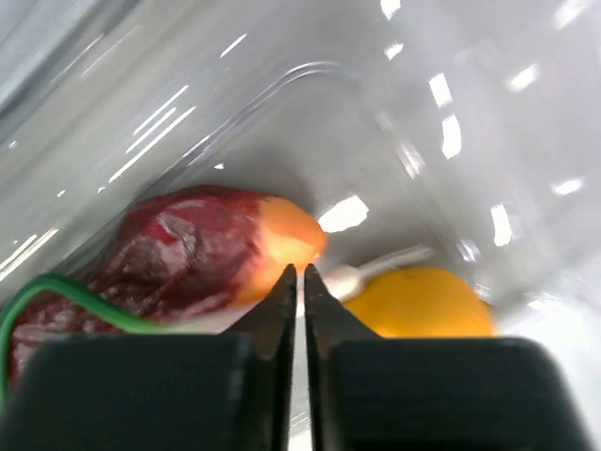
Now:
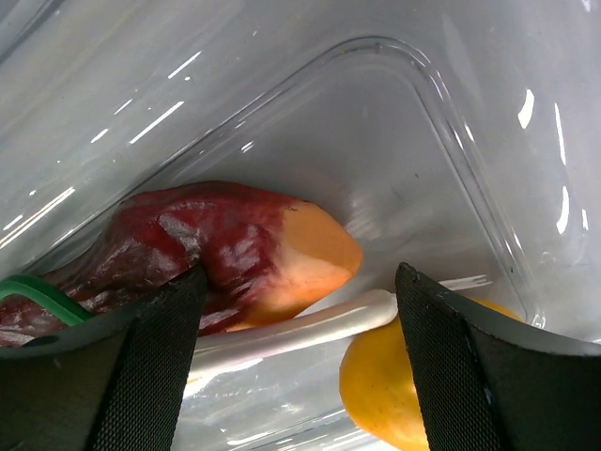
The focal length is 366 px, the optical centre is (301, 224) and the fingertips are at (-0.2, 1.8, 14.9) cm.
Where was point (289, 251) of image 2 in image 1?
[267, 235]
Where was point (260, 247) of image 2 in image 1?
[244, 234]
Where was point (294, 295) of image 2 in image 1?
[275, 271]
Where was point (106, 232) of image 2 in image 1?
[117, 232]
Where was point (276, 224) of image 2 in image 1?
[255, 214]
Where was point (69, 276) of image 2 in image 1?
[87, 274]
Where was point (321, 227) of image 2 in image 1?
[291, 214]
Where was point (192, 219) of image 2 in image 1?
[187, 216]
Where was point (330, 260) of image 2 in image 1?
[301, 240]
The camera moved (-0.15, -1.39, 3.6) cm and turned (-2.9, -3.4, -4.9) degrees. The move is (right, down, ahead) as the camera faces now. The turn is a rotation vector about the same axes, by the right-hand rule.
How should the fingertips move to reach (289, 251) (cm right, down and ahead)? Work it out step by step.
Match in image 1: (267, 235)
Lens distortion: small
With the camera's turn undone = (267, 235) rotated by (2.9, 3.4, 4.9) degrees = (289, 214)
Disparity in y = 214 - 251 = -37 px
Pixels from centre = 214 - 224 = -10 px
Depth = (focal length * move down - pixels from centre * move ahead) / disparity = (366 * (-1.39) - (-10) * 3.6) / (-37) = (-508.74 - (-36)) / (-37) = -472.74 / (-37) = 12.8 cm
Right of the camera = (x - centre x) * depth / focal length = (289 - 301) * 12.8 / 366 = -0.4 cm
Down from the camera = (y - centre y) * depth / focal length = (251 - 224) * 12.8 / 366 = 0.9 cm
Offset = (right, down, depth) - fingertips = (-0.4, 0.9, 12.8) - (-0.2, 1.8, 14.9) = (-0.2, -0.9, -2.1) cm
Between the fingers? no
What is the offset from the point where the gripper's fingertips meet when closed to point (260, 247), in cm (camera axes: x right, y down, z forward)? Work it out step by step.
Match in image 1: (244, 234)
Lens distortion: small
With the camera's turn undone = (244, 234) rotated by (2.9, 3.4, 4.9) degrees = (266, 212)
Disparity in y = 212 - 247 = -35 px
Pixels from centre = 212 - 224 = -12 px
Depth = (focal length * move down - pixels from centre * move ahead) / disparity = (366 * (-1.39) - (-12) * 3.6) / (-35) = (-508.74 - (-43.2)) / (-35) = -465.54 / (-35) = 13.3 cm
Right of the camera = (x - centre x) * depth / focal length = (260 - 301) * 13.3 / 366 = -1.5 cm
Down from the camera = (y - centre y) * depth / focal length = (247 - 224) * 13.3 / 366 = 0.8 cm
Offset = (right, down, depth) - fingertips = (-1.5, 0.8, 13.3) - (-0.2, 1.8, 14.9) = (-1.3, -1.0, -1.6) cm
Between the fingers? no
